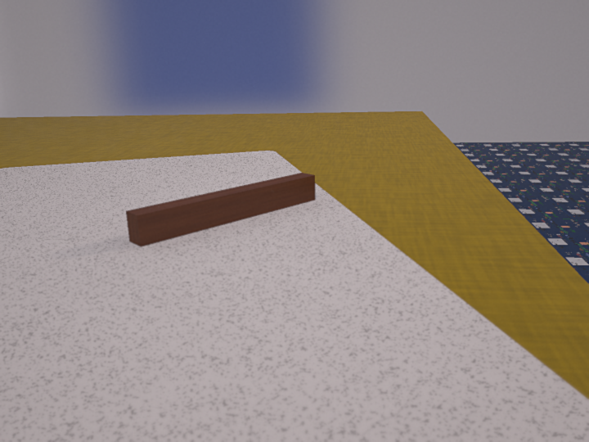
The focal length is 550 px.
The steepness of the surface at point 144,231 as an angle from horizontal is 90 degrees.
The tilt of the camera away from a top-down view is 73 degrees.
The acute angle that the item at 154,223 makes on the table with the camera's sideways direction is 43 degrees.
